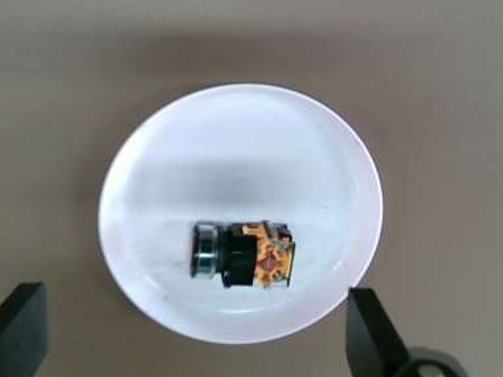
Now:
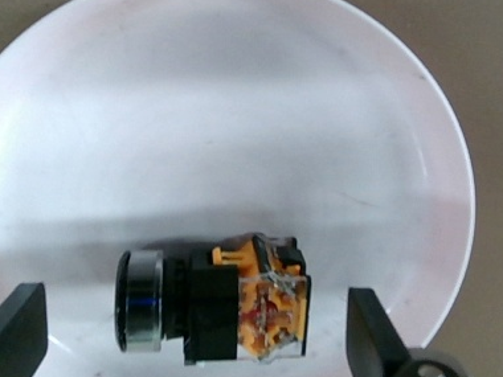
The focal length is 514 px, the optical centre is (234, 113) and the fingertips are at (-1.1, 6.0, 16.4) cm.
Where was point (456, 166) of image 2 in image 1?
[374, 192]
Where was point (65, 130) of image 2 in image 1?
[168, 157]
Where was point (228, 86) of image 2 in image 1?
[257, 139]
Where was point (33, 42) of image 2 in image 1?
[164, 114]
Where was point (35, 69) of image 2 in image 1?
[158, 125]
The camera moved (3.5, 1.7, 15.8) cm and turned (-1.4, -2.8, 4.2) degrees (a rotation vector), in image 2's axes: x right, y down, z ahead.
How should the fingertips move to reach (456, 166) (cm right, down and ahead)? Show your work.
In image 1: (374, 192)
Lens distortion: small
With the camera's turn undone = (374, 192) rotated by (1.4, 2.8, -4.2) degrees = (406, 169)
Shift in x = 406 - 456 = -50 px
Pixels from centre = 406 - 234 = 172 px
Depth = (focal length * move right - pixels from centre * move ahead) / shift = (514 * 3.5 - 172 * 15.8) / (-50) = (1799 - 2717.6) / (-50) = -918.6 / (-50) = 18.4 cm
Right of the camera = (x - centre x) * depth / focal length = (456 - 234) * 18.4 / 514 = 7.9 cm
Down from the camera = (y - centre y) * depth / focal length = (166 - 113) * 18.4 / 514 = 1.9 cm
Offset = (right, down, depth) - fingertips = (7.9, 1.9, 18.4) - (-1.1, 6.0, 16.4) = (9.0, -4.1, 2.0) cm
Is that point where the fingertips would close? no
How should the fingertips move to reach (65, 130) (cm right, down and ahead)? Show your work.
In image 1: (168, 157)
Lens distortion: small
With the camera's turn undone = (168, 157) rotated by (1.4, 2.8, -4.2) degrees = (196, 148)
Shift in x = 196 - 65 = 131 px
Pixels from centre = 196 - 234 = -38 px
Depth = (focal length * move right - pixels from centre * move ahead) / shift = (514 * 3.5 - (-38) * 15.8) / 131 = (1799 - (-600.4)) / 131 = 2399.4 / 131 = 18.3 cm
Right of the camera = (x - centre x) * depth / focal length = (65 - 234) * 18.3 / 514 = -6.0 cm
Down from the camera = (y - centre y) * depth / focal length = (130 - 113) * 18.3 / 514 = 0.6 cm
Offset = (right, down, depth) - fingertips = (-6.0, 0.6, 18.3) - (-1.1, 6.0, 16.4) = (-4.9, -5.4, 1.9) cm
Is that point where the fingertips would close? no
